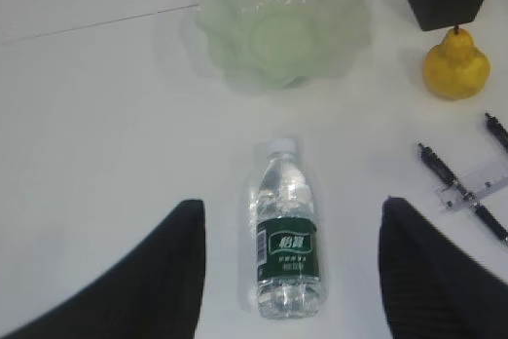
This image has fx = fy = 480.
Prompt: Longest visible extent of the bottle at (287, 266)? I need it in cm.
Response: 17.9

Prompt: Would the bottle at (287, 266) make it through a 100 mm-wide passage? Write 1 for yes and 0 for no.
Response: 1

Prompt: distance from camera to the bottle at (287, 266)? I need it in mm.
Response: 443

